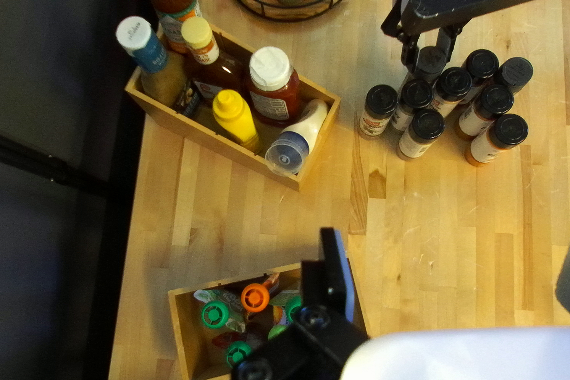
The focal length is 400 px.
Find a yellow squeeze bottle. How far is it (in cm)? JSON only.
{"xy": [233, 115], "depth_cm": 52.2}
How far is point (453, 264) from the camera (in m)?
0.62
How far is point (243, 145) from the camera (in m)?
0.59
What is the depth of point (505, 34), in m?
0.67
